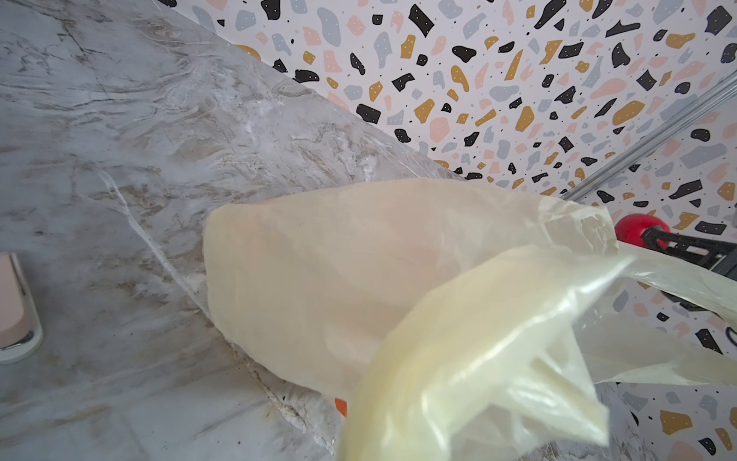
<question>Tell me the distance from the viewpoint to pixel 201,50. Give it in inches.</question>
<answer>17.7 in</answer>
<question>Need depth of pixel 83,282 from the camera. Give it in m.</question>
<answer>0.231 m</answer>
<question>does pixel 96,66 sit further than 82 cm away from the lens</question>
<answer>nope</answer>
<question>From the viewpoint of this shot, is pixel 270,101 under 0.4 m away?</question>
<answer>nope</answer>
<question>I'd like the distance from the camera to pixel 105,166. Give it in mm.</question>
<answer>285 mm</answer>
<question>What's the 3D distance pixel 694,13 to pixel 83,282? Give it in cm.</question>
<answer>99.1 cm</answer>
